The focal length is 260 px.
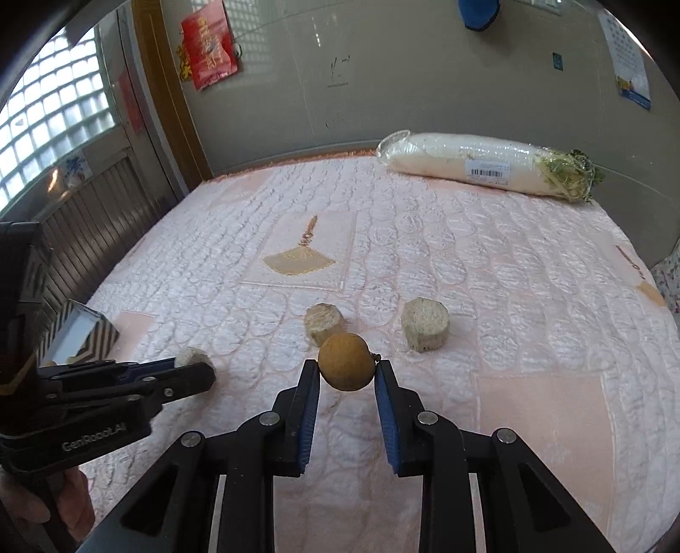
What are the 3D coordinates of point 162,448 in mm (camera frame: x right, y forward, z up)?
(-127, 131, -103)

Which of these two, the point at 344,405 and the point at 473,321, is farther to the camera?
the point at 473,321

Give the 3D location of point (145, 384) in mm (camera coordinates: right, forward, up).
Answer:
(-99, 101, -42)

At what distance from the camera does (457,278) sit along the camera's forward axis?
0.628 ft

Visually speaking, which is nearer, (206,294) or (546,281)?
(546,281)

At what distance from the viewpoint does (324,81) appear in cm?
45.9

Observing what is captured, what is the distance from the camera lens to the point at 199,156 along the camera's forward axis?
25.16 inches

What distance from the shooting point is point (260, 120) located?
0.557 meters

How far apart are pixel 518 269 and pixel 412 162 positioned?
209mm

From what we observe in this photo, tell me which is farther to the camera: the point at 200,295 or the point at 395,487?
the point at 200,295

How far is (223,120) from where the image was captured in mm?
562

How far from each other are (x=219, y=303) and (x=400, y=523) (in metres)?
0.222

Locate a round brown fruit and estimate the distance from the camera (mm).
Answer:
(346, 360), 107 mm

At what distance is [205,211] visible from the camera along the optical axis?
1.335 feet

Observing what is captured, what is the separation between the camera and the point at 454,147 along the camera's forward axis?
0.871 feet

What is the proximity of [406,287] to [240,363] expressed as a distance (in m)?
0.135

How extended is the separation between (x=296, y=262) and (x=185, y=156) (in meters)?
0.682

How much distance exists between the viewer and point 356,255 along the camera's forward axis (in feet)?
0.765
